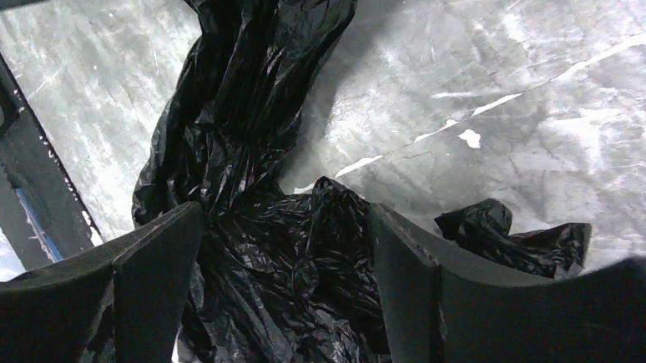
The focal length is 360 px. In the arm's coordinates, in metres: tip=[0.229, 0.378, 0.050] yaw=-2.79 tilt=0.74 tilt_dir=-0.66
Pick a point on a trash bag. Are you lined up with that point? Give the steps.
Trash bag: at (546, 253)
Going straight down, the gripper lands at: (307, 195)
Gap right in the image ~ 0.095 m
Gap up in the image ~ -0.007 m
Image right, in the arm's axes = (cos(yaw), sin(yaw)) = (cos(-2.79), sin(-2.79)) = (-0.939, -0.344)
Image up, in the arm's axes = (-sin(yaw), cos(yaw)) = (0.344, -0.939)
Move = gap right * image right + gap up * image up = 0.095 * (-0.939, -0.344) + (-0.007) * (0.344, -0.939) = (-0.092, -0.026) m
Target = tip + move = (0.229, 0.378) + (-0.092, -0.026) = (0.137, 0.352) m
Length of the move = sqrt((-0.092)**2 + (-0.026)**2) = 0.096 m
Lined up (within 0.02 m)? 0.096 >= 0.02, so no
